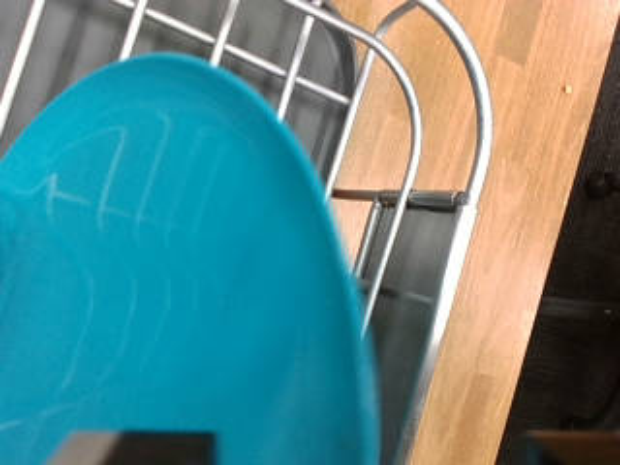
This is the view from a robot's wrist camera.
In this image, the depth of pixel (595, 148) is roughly 1.37 meters.
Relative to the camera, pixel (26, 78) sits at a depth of 0.22 meters.
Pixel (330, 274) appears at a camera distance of 0.12 meters.
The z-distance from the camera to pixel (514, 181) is 0.36 meters.
